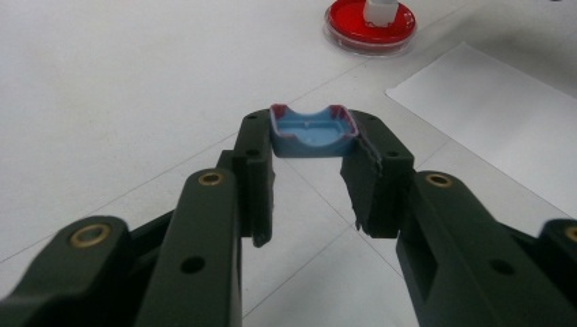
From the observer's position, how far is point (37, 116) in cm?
19.5

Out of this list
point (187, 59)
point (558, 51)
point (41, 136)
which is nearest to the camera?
point (41, 136)

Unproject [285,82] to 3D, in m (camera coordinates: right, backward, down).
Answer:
(-0.003, -0.225, -0.062)

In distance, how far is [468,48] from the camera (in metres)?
0.26

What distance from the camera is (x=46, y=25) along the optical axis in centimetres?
25.9

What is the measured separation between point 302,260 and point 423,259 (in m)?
0.08

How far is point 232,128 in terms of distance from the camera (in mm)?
195

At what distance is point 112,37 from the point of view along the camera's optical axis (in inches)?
9.91

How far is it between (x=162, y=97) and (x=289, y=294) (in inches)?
6.28

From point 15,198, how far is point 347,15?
0.886 ft

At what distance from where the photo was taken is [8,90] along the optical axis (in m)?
0.21

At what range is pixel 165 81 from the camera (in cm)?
22.1

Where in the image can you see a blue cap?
(312, 130)

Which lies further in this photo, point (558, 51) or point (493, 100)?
point (558, 51)

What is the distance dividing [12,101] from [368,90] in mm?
251

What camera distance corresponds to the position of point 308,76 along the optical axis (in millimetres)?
229

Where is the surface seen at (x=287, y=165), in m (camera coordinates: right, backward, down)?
(-0.001, -0.180, 0.001)

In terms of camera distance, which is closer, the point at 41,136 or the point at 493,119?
the point at 41,136
